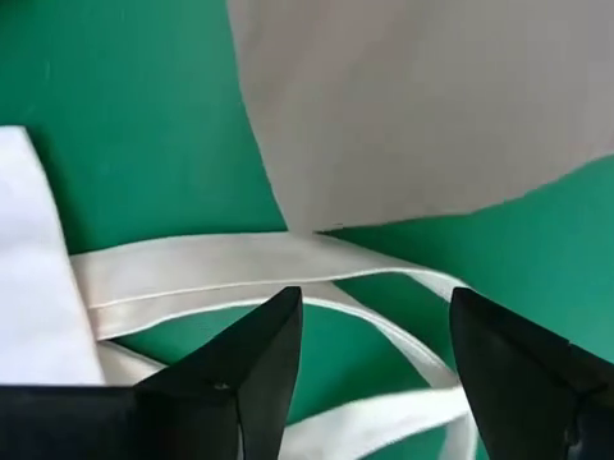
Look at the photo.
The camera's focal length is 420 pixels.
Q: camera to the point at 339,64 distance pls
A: 15.4 centimeters
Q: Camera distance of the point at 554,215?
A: 17.0 centimeters
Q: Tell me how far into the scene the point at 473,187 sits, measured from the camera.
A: 16.7 centimeters
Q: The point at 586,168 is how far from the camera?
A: 16.3 centimeters
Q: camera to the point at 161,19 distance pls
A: 14.9 centimeters
